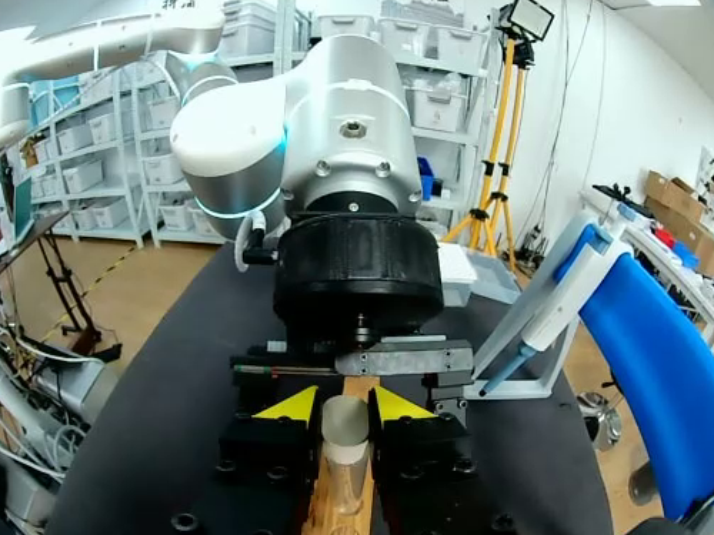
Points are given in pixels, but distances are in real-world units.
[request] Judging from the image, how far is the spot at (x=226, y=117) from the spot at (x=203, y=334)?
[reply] roughly 35.2 centimeters
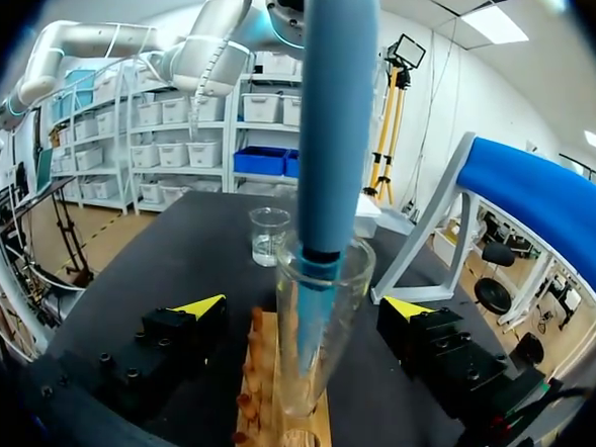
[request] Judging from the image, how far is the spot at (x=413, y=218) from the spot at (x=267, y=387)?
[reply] roughly 276.2 centimeters
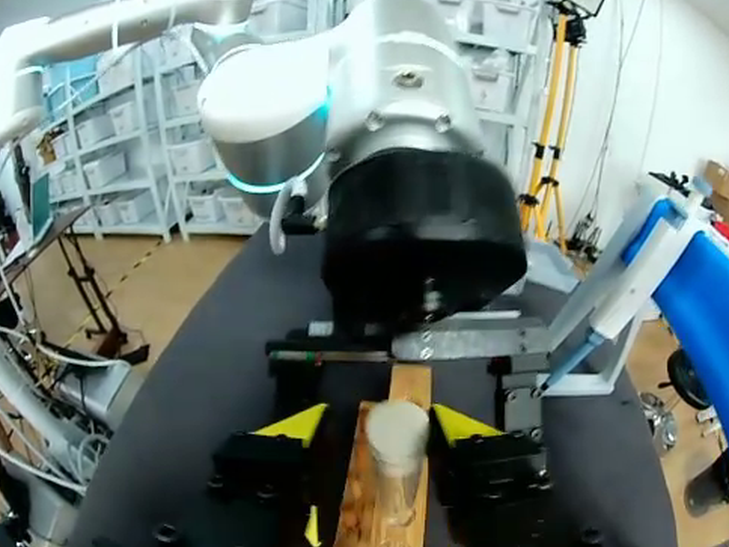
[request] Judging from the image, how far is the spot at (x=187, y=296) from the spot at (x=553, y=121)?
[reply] roughly 261.8 centimeters
